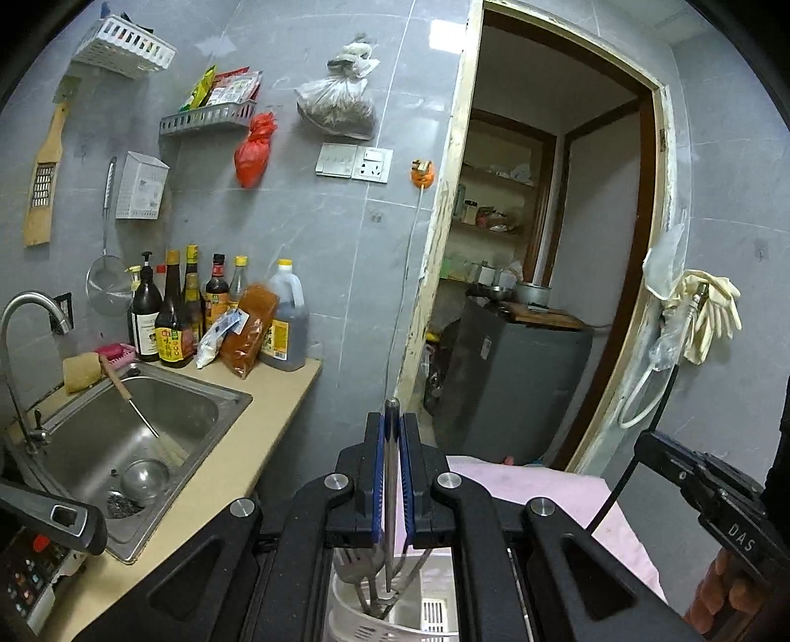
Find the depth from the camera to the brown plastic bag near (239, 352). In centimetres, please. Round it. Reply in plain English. It's about 61 centimetres away.
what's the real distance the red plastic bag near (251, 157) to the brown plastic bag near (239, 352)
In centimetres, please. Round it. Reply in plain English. Estimated: 44 centimetres.
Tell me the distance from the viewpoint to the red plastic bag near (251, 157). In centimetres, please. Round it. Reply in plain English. That's 53 centimetres.
